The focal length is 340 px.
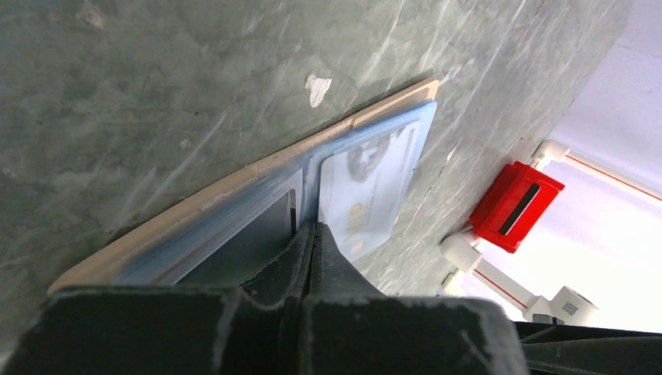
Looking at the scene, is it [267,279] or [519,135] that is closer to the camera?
[267,279]

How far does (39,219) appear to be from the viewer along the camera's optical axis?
0.069 meters

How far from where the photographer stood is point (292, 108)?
0.105 meters

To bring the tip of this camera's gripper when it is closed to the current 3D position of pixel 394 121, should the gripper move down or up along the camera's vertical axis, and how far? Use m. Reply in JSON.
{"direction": "up", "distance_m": 0.047}

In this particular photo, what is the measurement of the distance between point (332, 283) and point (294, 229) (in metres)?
0.055

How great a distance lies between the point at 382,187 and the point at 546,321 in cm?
30.3

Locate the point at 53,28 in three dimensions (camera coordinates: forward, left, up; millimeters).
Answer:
(55, 45, 26)

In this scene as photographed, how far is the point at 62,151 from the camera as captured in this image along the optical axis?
6.5cm

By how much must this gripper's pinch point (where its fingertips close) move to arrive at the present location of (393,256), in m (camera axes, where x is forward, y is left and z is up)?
(0.154, -0.063, -0.043)

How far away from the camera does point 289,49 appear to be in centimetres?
9.1

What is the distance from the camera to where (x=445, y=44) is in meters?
0.153

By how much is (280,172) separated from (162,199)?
39 mm

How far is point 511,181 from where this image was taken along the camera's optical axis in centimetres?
48.3

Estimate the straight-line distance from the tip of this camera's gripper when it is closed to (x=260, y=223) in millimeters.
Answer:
38

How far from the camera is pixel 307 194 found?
0.129 metres

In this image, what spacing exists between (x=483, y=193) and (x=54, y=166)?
0.504 metres

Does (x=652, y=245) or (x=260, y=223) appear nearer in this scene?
(x=260, y=223)

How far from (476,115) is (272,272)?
21.6 cm

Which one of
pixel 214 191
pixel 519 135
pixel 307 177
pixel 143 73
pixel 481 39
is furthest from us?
pixel 519 135

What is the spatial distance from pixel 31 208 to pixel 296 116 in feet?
0.229

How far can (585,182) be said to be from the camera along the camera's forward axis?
732mm

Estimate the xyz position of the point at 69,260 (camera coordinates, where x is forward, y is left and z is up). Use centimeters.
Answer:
(7.9, 6.2, -1.7)

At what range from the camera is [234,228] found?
0.109 metres

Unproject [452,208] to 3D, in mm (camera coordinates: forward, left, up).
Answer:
(380, -138, -21)

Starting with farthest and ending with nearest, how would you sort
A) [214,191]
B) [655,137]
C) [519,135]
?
[655,137], [519,135], [214,191]

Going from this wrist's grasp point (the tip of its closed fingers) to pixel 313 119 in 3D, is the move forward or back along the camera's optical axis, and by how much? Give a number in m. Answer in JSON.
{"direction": "back", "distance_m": 0.033}

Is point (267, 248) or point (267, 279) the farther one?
point (267, 248)
